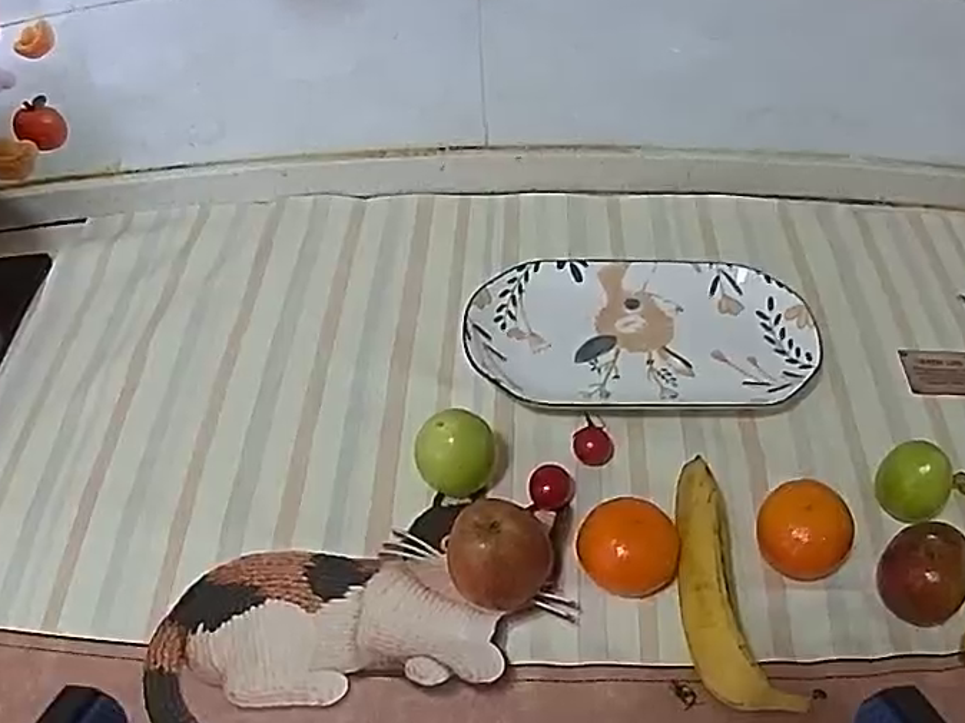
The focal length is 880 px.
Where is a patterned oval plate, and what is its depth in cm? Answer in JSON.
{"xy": [563, 332], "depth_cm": 69.4}
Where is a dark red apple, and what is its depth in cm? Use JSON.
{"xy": [928, 564], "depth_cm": 49.7}
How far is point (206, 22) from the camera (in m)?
0.693
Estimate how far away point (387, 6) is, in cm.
68.8
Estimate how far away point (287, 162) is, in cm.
81.0
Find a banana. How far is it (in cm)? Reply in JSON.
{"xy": [722, 654], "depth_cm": 49.0}
